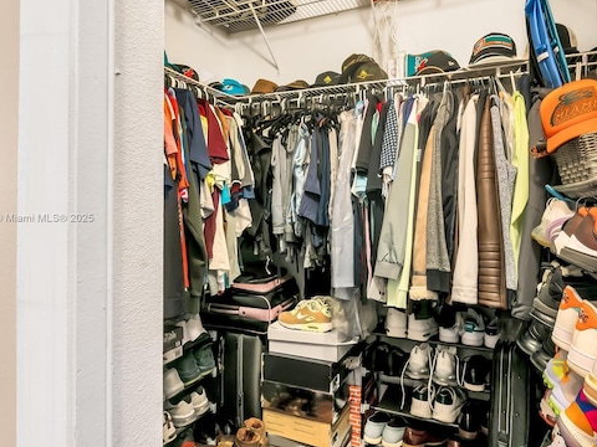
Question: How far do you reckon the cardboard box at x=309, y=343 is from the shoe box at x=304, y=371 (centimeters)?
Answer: 12.0cm.

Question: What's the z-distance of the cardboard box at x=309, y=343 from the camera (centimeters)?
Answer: 179.5cm.

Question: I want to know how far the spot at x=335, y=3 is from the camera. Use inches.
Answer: 84.3in.

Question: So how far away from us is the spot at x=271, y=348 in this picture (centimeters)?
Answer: 186.6cm.

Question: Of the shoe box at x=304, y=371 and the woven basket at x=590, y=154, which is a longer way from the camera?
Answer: The shoe box.

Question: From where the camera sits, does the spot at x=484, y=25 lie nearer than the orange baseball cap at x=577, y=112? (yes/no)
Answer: No.

